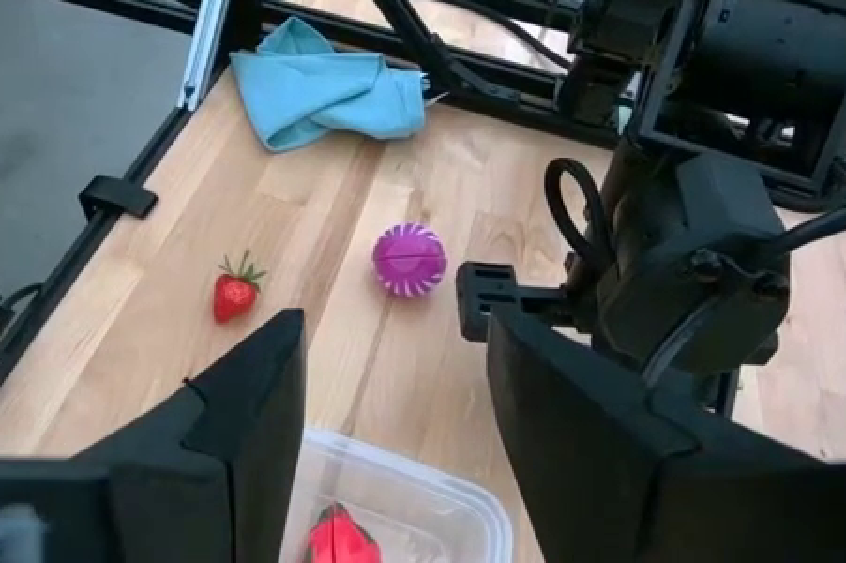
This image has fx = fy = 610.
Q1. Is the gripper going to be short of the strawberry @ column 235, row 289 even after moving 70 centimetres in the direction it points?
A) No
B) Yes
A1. A) No

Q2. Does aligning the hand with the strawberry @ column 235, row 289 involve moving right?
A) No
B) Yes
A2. A) No

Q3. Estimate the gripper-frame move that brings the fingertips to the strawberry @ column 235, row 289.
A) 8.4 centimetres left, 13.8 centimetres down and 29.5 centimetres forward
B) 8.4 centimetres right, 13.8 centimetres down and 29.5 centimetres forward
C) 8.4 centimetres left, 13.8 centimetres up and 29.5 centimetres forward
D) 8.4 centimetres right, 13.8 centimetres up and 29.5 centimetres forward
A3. A) 8.4 centimetres left, 13.8 centimetres down and 29.5 centimetres forward

